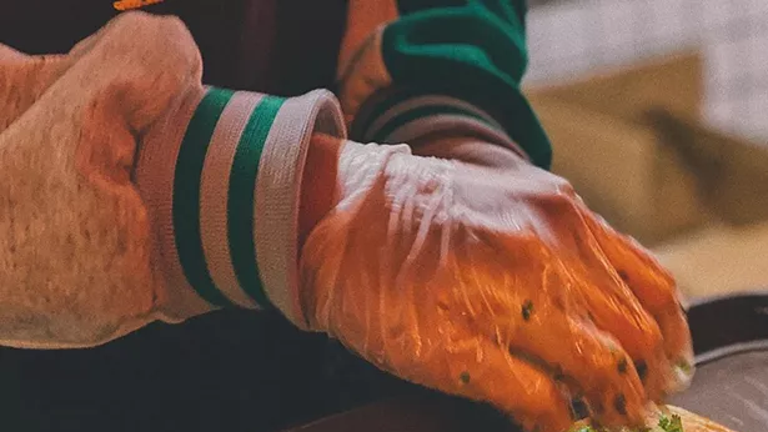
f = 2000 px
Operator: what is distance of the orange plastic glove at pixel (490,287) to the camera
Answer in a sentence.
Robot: From the lens, the orange plastic glove at pixel (490,287) is about 63.3 centimetres away.
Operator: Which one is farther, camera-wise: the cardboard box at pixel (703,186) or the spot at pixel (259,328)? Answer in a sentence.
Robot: Measured from the camera, the farther of the cardboard box at pixel (703,186) and the spot at pixel (259,328) is the cardboard box at pixel (703,186).
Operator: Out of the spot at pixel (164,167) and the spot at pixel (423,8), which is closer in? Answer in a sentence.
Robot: Looking at the spot at pixel (164,167) and the spot at pixel (423,8), what sits nearer the lens is the spot at pixel (164,167).
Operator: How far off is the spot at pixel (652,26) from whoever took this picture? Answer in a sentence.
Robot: In camera coordinates, the spot at pixel (652,26) has a depth of 161.4 centimetres.
